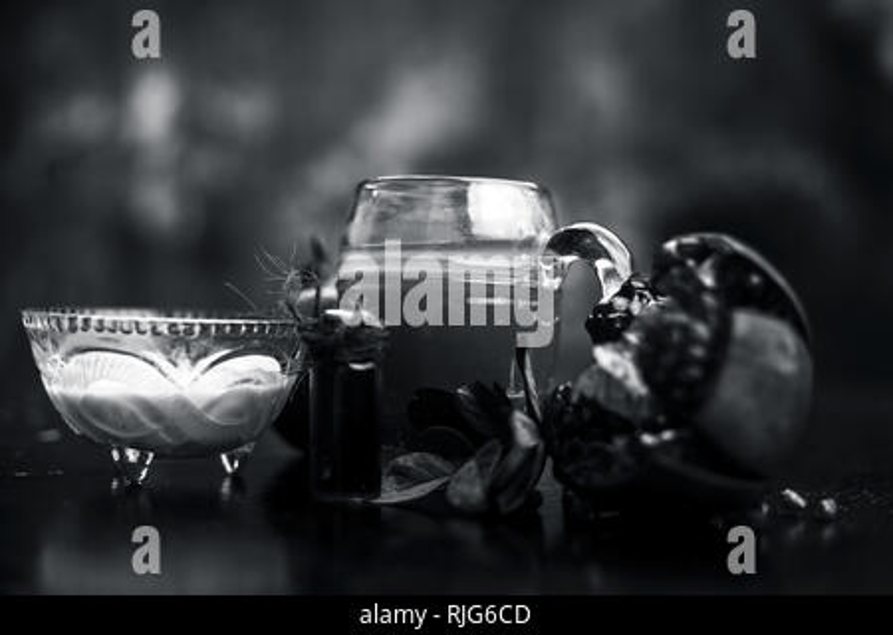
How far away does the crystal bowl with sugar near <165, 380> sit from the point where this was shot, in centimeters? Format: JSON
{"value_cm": 59.3}
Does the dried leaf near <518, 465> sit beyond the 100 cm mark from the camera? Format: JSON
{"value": false}
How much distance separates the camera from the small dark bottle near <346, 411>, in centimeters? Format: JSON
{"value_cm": 56.6}
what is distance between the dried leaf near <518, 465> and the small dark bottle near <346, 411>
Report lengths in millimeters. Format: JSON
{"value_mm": 59}
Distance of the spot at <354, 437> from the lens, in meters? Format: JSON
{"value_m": 0.567}
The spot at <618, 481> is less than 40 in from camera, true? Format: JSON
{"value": true}
